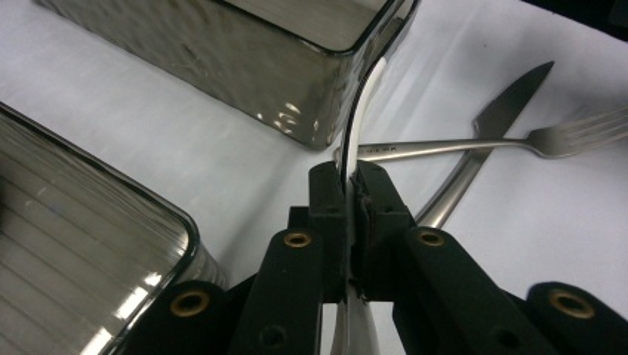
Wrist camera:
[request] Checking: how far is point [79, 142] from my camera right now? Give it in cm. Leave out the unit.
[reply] 18.9
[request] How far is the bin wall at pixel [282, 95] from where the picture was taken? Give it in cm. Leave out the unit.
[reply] 17.0
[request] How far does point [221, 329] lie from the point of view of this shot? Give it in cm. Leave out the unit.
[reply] 5.6
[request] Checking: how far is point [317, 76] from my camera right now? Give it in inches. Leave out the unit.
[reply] 5.7
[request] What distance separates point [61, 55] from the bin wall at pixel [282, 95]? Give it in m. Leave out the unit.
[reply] 0.169
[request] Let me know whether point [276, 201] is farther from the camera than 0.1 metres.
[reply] Yep.
